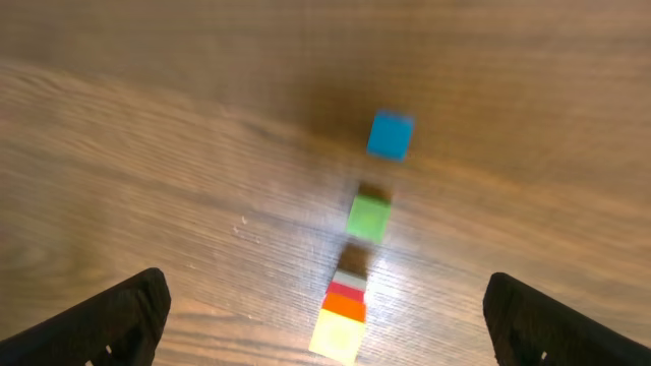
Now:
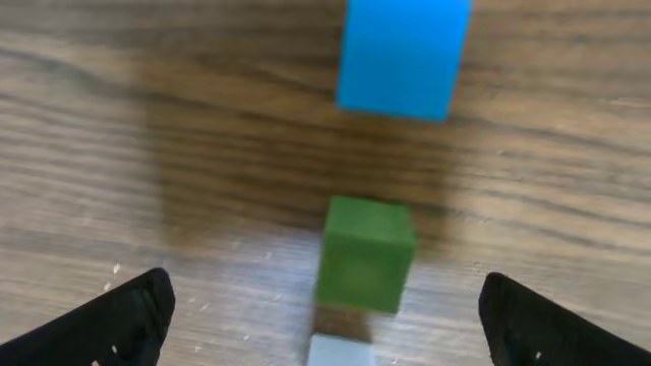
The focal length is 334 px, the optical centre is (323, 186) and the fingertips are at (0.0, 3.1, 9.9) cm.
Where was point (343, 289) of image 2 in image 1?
[359, 224]
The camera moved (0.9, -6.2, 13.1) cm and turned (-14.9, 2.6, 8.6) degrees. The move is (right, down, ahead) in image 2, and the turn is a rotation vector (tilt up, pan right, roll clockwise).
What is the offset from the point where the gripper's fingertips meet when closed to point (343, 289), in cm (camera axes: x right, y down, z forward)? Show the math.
Same point in image 1: (359, 224)
Lens distortion: small
With the camera's turn undone = (359, 224) rotated by (14.9, -2.6, -8.6) degrees = (343, 132)
Parallax in y = 132 − 289 = -157 px
Pixels from centre = 132 − 186 = -54 px
Depth = (focal length × move down − pixels from centre × move ahead) / parallax = (334 × (-6.2) − (-54) × 13.1) / (-157) = (-2070.8 − (-707.4)) / (-157) = -1363.4 / (-157) = 8.7 cm
Right of the camera = (x − centre x) × depth / focal length = (343 − 323) × 8.7 / 334 = 0.5 cm
Down from the camera = (y − centre y) × depth / focal length = (289 − 186) × 8.7 / 334 = 2.7 cm
Offset = (right, down, depth) − fingertips = (0.5, 2.7, 8.7) − (0.0, 3.1, 9.9) = (0.5, -0.4, -1.2) cm
Would closing now pinch that exact spot? yes
